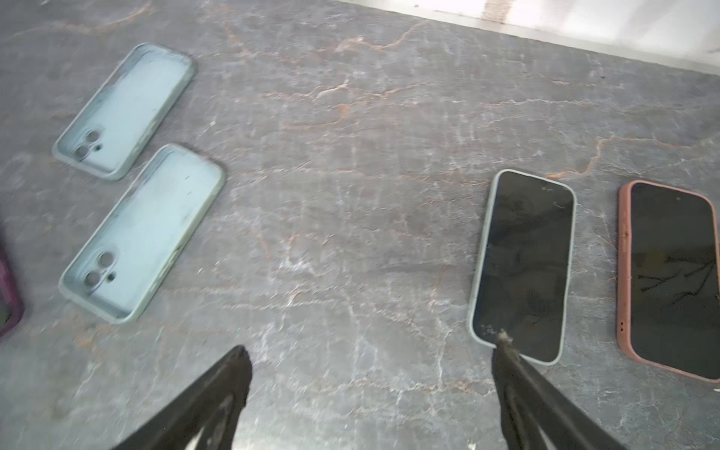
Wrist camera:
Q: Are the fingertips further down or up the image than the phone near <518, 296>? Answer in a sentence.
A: The fingertips are further down in the image.
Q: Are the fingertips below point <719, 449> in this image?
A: No.
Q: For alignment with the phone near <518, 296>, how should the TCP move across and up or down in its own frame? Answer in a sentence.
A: Move 12.8 cm right and 6.6 cm down.
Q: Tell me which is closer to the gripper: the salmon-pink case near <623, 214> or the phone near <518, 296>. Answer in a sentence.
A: It's the phone that's closer.
